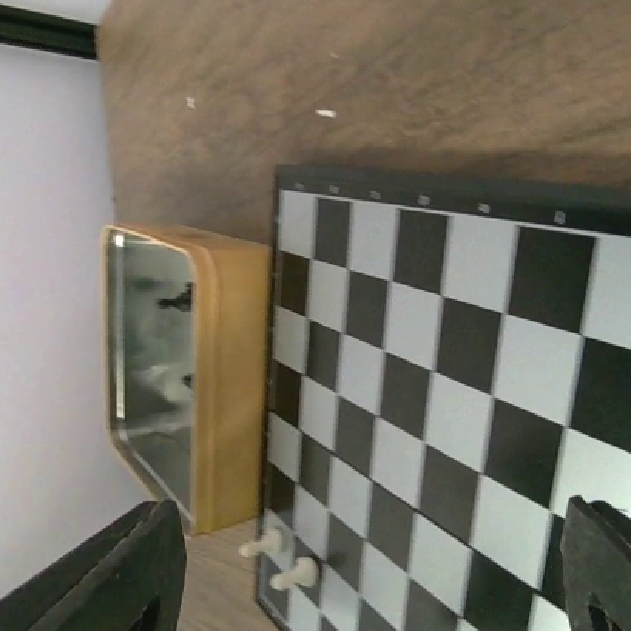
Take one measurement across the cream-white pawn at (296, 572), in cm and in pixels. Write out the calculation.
True size ≈ 2.4 cm
Opposite edges: (274, 576), (318, 570)
Apparent size = √((318 - 274)² + (576 - 570)²) = 44 px
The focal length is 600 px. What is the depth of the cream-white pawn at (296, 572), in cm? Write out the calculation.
Depth = focal length · true size / apparent size = 600 · 2.4 / 44 = 32.7 cm
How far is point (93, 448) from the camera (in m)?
0.647
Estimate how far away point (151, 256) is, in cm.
48.4
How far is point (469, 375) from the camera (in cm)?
23.2
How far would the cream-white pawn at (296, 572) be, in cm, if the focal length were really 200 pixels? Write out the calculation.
Depth = focal length · true size / apparent size = 200 · 2.4 / 44 = 10.9 cm
